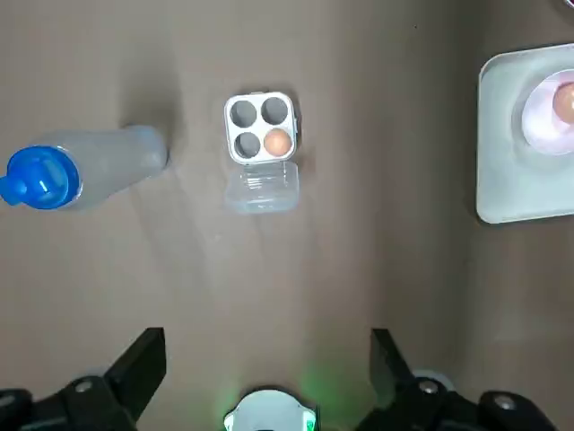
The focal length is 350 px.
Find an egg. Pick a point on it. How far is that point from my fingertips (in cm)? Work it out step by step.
Where the fingertips would meet: pixel (270, 333), depth ≈ 15.6 cm
Egg: pixel (277, 145), depth ≈ 52.0 cm
Ahead = object depth − fingertip depth = 52.0 − 15.6 = 36.4 cm
Right of the fingertips ≈ -0.8 cm
Down from the fingertips ≈ -16.3 cm
Total distance = √(ahead² + right² + down²) = √(36.4² + (-0.8)² + (-16.3)²) = 39.9 cm
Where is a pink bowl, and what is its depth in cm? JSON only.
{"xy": [545, 116], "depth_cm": 53.9}
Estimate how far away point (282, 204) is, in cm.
46.5
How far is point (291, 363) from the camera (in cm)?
68.7
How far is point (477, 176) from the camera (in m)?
0.574
